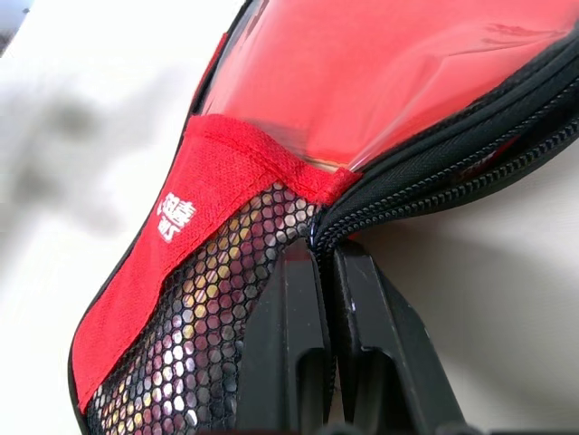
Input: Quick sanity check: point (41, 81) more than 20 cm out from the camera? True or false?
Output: true
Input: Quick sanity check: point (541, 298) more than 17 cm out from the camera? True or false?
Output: false
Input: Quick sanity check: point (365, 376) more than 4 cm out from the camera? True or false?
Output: true
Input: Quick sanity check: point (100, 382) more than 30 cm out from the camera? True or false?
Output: false
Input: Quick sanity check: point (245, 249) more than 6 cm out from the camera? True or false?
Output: true
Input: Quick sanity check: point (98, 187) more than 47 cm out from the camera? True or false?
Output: false
